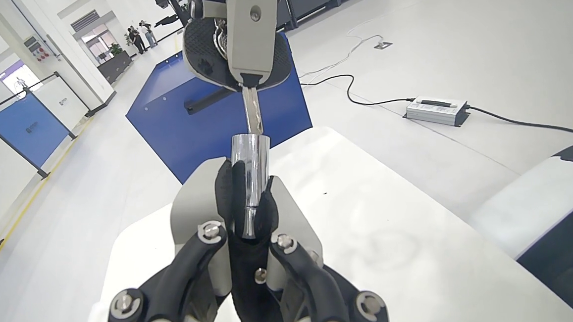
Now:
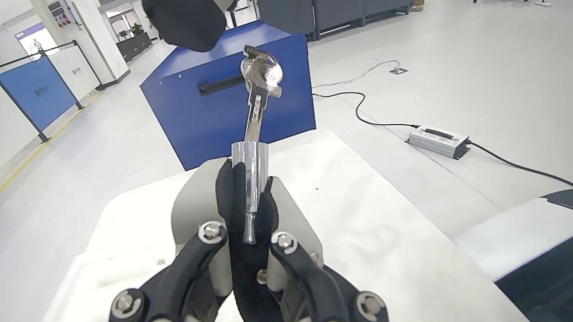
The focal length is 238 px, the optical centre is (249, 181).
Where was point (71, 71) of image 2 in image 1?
[58, 103]
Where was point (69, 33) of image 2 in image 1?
[49, 66]
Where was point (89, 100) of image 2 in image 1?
[81, 128]
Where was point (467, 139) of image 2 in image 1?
[465, 104]
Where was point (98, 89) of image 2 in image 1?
[88, 116]
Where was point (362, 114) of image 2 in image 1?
[354, 96]
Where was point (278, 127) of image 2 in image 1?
[275, 131]
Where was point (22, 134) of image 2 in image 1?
[21, 174]
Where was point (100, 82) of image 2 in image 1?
[89, 109]
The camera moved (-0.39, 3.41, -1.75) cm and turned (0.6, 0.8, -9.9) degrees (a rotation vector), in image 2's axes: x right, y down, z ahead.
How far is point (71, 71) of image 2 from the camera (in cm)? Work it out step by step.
Same point in image 1: (58, 103)
Lens distortion: too large to triangulate
Estimated depth: about 459.7 cm
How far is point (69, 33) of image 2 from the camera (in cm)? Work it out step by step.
Same point in image 1: (49, 66)
Lens distortion: too large to triangulate
Estimated depth: about 480.4 cm
